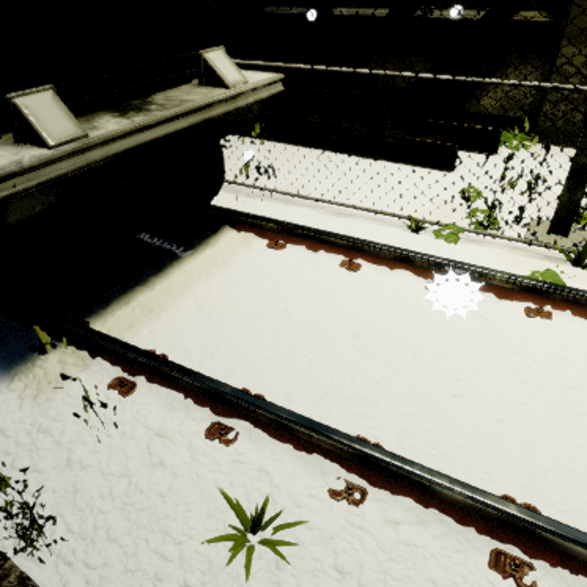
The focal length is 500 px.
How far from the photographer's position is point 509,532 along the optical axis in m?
2.44

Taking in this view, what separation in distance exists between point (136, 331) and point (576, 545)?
2.66 metres

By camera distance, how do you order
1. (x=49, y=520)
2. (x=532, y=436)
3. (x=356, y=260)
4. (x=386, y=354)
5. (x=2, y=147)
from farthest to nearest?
(x=356, y=260)
(x=386, y=354)
(x=532, y=436)
(x=2, y=147)
(x=49, y=520)

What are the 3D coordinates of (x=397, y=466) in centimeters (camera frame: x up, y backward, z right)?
(-82, -254, 47)

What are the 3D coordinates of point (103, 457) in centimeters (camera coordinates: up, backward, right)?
(-88, -263, -103)

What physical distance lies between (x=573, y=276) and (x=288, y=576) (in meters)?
3.39

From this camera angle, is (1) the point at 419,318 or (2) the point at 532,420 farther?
(1) the point at 419,318

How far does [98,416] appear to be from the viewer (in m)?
2.62

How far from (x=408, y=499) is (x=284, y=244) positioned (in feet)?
8.49

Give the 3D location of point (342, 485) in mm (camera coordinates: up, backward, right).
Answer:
(-938, -2580, 219)

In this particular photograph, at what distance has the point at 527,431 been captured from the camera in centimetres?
304

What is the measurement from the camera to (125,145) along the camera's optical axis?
9.45 ft

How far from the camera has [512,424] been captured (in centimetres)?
307

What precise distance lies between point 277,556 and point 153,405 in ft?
3.59

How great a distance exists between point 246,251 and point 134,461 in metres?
2.35

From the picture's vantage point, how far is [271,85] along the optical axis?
4.16 metres

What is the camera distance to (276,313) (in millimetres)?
3806

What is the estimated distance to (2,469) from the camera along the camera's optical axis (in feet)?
8.45

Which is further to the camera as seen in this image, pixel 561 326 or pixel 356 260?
pixel 356 260

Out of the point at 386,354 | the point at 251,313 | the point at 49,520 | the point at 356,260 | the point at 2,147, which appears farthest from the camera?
the point at 356,260

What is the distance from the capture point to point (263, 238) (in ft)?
15.6

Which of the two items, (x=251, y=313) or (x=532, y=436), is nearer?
(x=532, y=436)

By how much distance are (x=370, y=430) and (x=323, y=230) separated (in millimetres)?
2114
